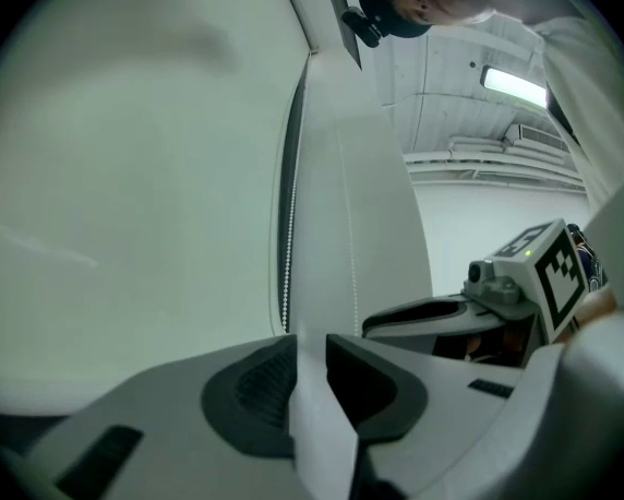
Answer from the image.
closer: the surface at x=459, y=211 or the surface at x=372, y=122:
the surface at x=372, y=122
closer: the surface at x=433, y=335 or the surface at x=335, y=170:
the surface at x=433, y=335
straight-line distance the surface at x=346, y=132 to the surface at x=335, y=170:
0.127 m
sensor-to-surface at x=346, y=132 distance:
0.348 m
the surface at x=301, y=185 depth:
0.339 m
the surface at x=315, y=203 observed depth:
0.315 m
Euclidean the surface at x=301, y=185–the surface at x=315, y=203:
0.062 m
